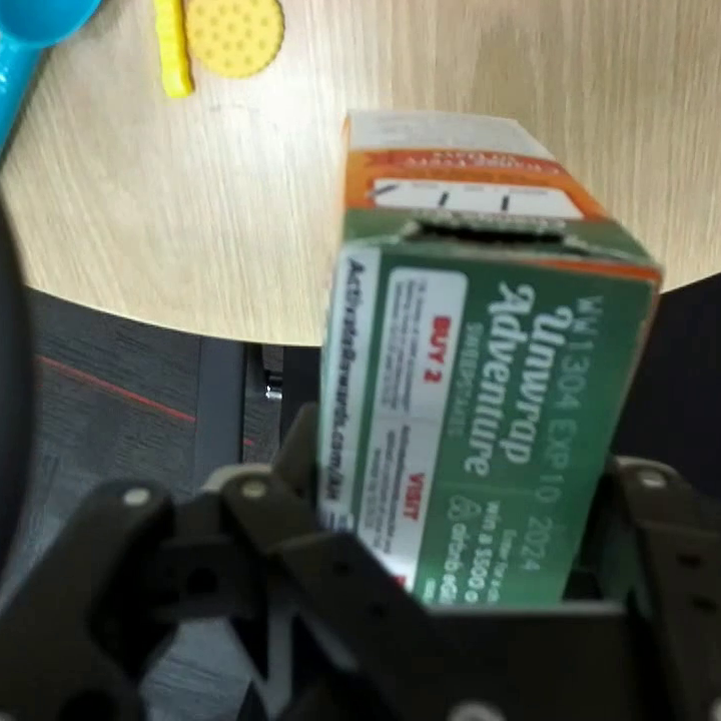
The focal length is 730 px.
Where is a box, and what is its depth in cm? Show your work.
Location: (495, 281)
Edge pixels: (324, 347), (629, 378)
Span in the image = sqrt((629 - 324)**2 + (378 - 347)**2) = 307 px
True span ~ 4.8 cm
Depth = focal length * true span / span in the image = 730 * 4.8 / 307 = 11.4 cm
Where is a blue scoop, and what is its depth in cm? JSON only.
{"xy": [40, 31], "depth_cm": 34.3}
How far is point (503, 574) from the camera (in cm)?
13.4
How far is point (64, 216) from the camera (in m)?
0.41
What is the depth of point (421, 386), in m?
0.12
